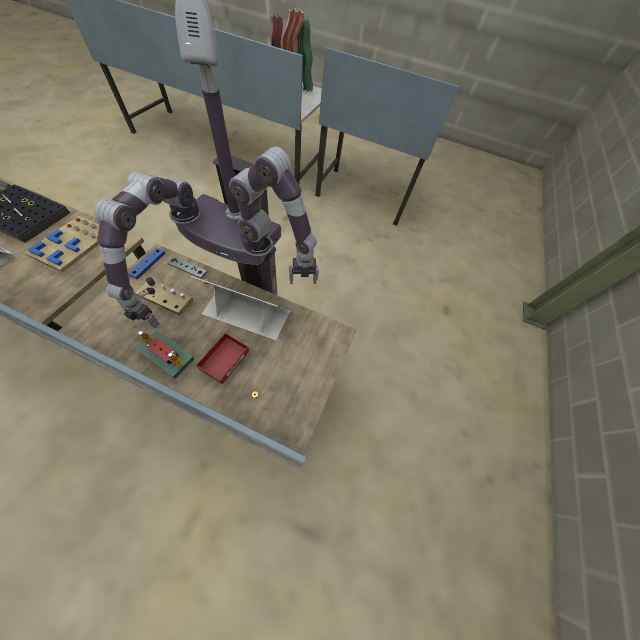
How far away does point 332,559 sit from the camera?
61.61 inches

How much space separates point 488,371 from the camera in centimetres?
229.2

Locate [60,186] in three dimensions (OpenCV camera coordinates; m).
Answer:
(-2.825, -1.453, 2.894)

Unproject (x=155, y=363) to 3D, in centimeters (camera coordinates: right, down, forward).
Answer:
(-74.8, 19.8, 120.9)

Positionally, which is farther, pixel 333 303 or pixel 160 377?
pixel 333 303

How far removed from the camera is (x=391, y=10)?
3.50 m

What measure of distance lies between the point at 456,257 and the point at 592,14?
3059mm

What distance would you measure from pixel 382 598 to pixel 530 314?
8.663 feet

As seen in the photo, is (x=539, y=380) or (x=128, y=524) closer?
(x=128, y=524)

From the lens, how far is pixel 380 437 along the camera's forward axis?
193.3cm

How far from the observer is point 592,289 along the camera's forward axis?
2.13 m

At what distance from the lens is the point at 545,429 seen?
82.17 inches

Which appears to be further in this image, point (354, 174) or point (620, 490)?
point (354, 174)

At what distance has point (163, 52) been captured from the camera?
2.54 metres

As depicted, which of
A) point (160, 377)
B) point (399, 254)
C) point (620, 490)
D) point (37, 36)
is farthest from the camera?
point (37, 36)

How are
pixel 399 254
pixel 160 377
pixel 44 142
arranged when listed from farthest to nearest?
pixel 44 142, pixel 399 254, pixel 160 377

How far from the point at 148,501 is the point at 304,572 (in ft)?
3.33

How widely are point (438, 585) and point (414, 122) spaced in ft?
10.86

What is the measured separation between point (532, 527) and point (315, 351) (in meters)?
1.90

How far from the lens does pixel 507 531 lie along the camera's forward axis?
5.653ft

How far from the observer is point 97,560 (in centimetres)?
146.2

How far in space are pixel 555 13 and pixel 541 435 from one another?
458.7cm

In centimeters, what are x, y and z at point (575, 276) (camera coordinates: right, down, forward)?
(218.2, -37.1, 227.0)
